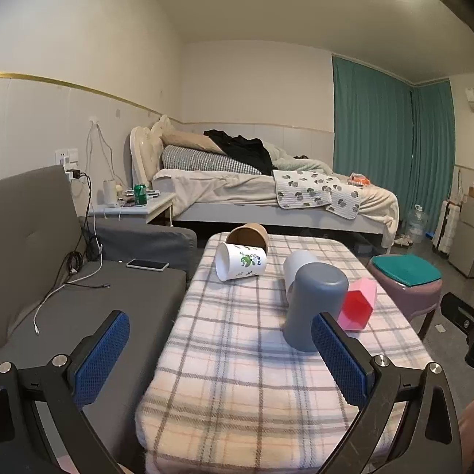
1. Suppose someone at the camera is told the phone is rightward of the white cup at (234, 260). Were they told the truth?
No
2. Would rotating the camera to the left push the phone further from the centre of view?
No
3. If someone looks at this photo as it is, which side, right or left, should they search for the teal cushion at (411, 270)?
Right
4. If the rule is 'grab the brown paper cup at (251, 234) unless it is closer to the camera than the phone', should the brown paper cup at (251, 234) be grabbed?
No
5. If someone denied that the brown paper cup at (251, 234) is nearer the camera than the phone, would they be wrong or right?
Wrong
